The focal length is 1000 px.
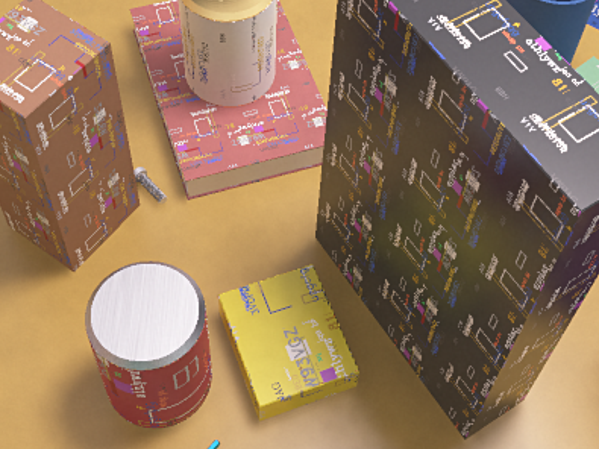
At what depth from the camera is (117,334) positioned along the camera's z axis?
0.616 metres

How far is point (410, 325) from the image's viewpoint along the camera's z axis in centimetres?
69.2

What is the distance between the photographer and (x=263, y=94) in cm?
81.1

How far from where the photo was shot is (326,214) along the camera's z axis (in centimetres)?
73.4

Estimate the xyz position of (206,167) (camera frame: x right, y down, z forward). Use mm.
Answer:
(-72, -44, 779)

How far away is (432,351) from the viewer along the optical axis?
0.677m

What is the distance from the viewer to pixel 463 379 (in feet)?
2.147

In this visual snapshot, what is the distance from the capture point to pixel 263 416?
2.296 feet

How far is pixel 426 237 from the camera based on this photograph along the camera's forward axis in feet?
1.966

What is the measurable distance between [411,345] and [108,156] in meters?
0.250

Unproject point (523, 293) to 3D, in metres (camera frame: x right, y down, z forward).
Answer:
(0.118, 0.036, 0.525)
